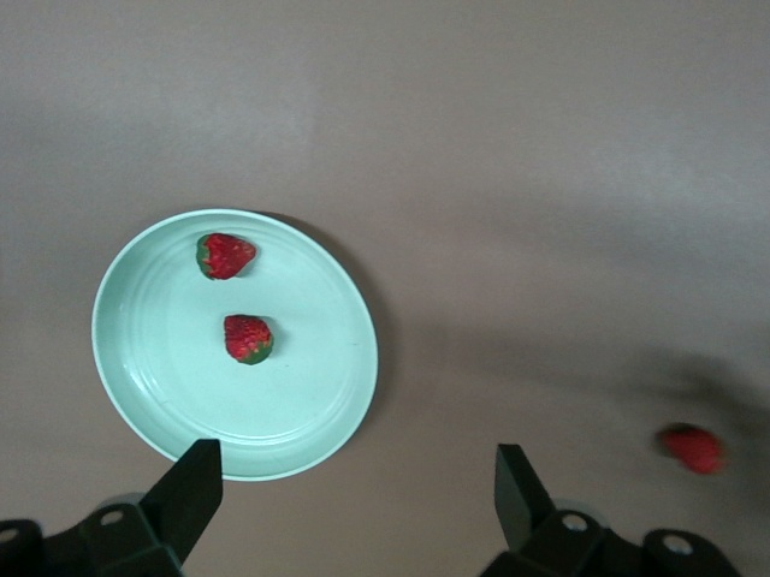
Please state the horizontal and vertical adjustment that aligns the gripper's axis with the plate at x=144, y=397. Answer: left: 17.1 cm, down: 3.0 cm
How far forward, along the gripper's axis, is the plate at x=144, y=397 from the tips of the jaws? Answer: 17.7 cm
